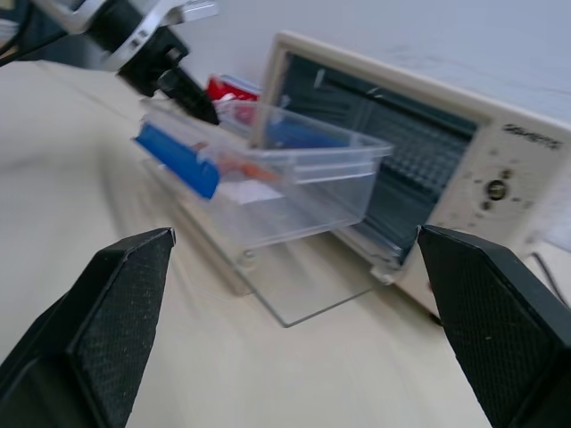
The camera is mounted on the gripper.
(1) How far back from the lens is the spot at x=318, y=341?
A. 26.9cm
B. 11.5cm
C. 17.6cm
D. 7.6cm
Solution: A.
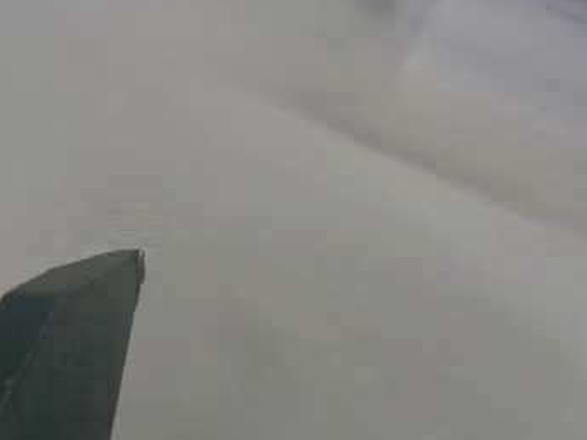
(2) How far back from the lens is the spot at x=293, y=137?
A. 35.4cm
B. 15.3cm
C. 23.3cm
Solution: C.
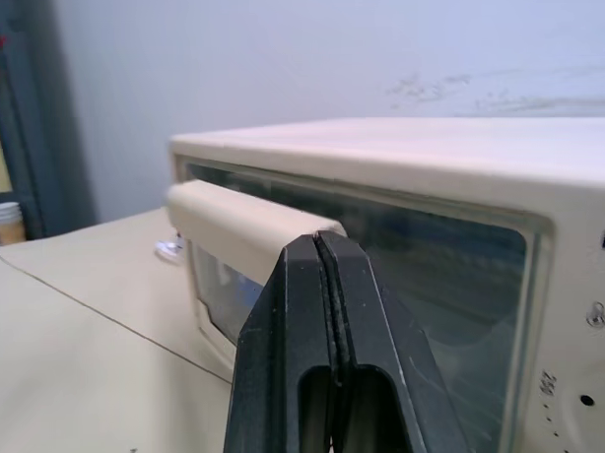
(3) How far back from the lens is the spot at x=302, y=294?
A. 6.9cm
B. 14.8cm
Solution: A.
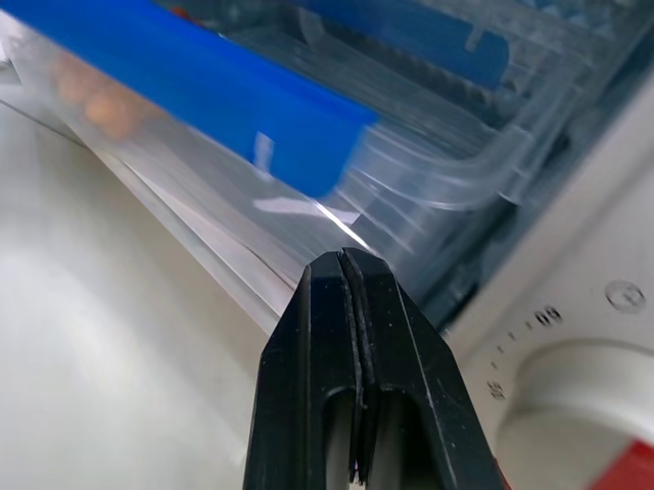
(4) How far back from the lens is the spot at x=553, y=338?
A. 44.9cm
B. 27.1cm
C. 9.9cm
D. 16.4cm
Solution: C.
